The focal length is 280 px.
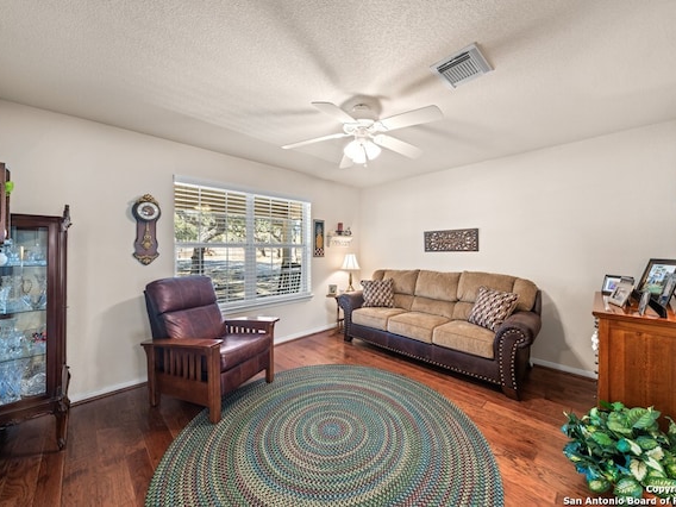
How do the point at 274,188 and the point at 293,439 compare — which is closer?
the point at 293,439

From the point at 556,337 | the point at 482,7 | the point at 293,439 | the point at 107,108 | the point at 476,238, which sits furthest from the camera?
the point at 476,238

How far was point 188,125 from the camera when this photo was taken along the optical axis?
8.58 feet

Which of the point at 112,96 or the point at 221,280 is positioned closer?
the point at 112,96

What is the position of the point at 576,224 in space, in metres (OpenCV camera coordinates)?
(2.49, -0.30, 2.91)

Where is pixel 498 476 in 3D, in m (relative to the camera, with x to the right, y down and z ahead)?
(0.92, 1.28, 1.62)

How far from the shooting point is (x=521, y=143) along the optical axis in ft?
9.74

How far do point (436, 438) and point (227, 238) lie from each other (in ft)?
9.64

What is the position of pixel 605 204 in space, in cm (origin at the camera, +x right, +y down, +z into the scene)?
(265, -49, 276)

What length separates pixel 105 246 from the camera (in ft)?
8.60

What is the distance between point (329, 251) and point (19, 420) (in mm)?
3480

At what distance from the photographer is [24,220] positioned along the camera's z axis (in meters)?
1.91

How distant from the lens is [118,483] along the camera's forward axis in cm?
163

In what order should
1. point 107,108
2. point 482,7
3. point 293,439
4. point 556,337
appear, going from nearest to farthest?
point 482,7 < point 293,439 < point 107,108 < point 556,337

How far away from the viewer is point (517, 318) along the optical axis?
2.66 m

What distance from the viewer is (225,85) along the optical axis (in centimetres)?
196

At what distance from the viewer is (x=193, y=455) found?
5.98 ft

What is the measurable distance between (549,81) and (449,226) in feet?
7.36

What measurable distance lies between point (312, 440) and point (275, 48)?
2.44 m

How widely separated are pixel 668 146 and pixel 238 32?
11.7 ft

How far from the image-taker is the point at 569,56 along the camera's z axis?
1.61 meters

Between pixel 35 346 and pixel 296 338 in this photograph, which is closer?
pixel 35 346

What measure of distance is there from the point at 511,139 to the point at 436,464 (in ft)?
9.66
